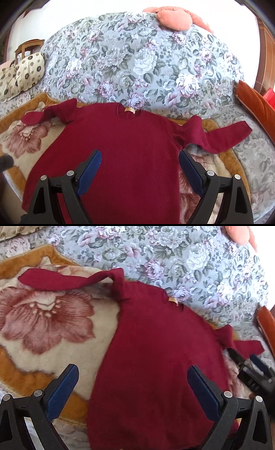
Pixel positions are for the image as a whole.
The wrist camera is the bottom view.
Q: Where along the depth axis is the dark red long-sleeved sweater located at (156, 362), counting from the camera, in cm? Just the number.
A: 24.4
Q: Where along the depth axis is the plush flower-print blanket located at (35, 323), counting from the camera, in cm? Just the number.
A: 18.3
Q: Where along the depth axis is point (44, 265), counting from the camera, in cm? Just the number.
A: 31.7
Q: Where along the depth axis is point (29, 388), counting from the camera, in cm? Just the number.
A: 12.6
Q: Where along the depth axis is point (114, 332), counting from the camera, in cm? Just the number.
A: 25.9
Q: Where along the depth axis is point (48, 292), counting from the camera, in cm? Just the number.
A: 23.9
